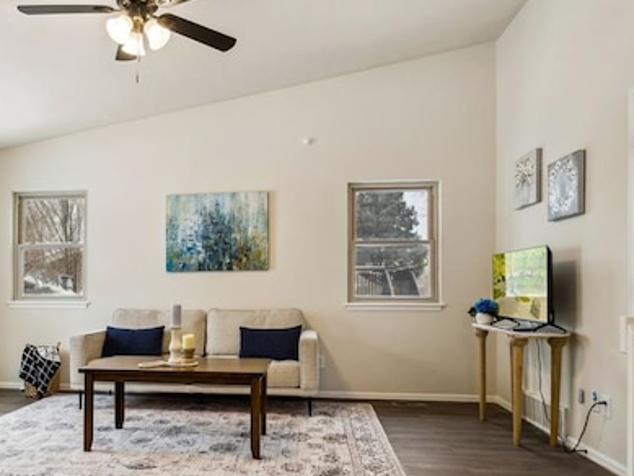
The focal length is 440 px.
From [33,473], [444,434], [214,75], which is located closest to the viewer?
[33,473]

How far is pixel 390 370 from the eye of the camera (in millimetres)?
4433

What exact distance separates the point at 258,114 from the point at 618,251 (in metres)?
3.21

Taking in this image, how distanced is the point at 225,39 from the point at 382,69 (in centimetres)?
246

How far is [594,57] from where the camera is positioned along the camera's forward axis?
11.0 feet

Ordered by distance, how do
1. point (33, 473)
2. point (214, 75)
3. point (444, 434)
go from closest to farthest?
point (33, 473)
point (444, 434)
point (214, 75)

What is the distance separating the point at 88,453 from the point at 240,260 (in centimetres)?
234

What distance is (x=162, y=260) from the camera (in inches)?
176

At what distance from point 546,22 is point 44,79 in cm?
395

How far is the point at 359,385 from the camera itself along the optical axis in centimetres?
440

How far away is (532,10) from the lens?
4.12m

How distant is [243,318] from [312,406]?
3.44 ft

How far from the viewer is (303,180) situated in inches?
182

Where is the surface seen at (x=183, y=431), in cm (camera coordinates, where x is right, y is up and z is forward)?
(-101, -146, 311)

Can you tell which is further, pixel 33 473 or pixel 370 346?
pixel 370 346

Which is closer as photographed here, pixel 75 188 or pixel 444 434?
pixel 444 434

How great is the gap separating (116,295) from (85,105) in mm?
1909

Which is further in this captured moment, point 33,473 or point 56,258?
point 56,258

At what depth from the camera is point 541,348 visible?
3.71 m

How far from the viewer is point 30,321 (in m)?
4.30

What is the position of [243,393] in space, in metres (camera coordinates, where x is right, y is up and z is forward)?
(-0.69, -1.44, 3.94)

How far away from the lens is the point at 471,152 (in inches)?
185

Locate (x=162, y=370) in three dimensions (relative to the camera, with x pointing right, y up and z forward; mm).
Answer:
(-1010, -865, 2695)
